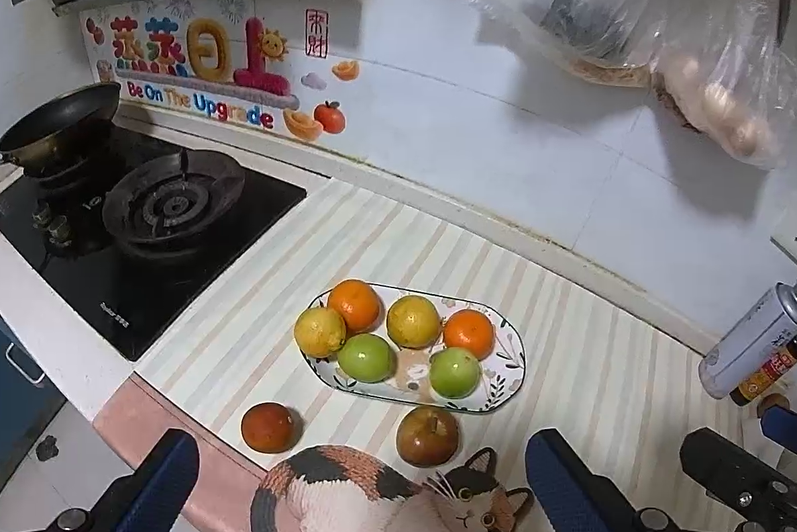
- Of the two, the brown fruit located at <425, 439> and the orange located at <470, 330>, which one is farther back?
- The orange sits farther back.
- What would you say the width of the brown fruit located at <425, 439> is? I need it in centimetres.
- Looks like 6.3 cm.
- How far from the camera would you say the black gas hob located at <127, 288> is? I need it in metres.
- Roughly 0.539 m.
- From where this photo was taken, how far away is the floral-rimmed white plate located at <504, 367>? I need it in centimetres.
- Somewhere near 49.1 cm.
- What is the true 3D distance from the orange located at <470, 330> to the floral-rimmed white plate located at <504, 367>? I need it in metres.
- Roughly 0.073 m in a straight line.
